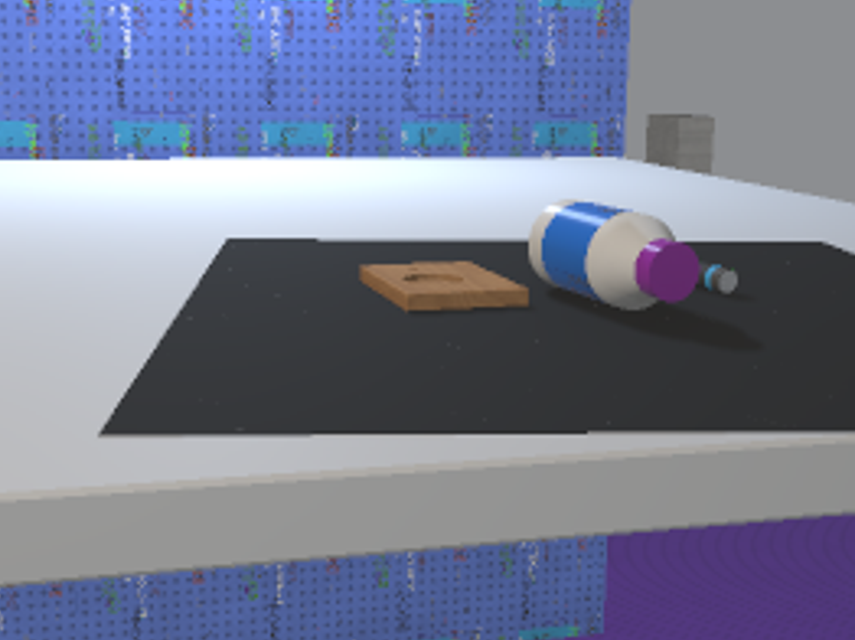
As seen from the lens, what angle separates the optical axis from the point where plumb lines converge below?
78°
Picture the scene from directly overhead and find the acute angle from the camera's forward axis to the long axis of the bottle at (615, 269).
24°
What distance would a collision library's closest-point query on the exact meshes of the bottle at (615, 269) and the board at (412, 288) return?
2.1 centimeters
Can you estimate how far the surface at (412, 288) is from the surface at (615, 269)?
10.5 centimeters
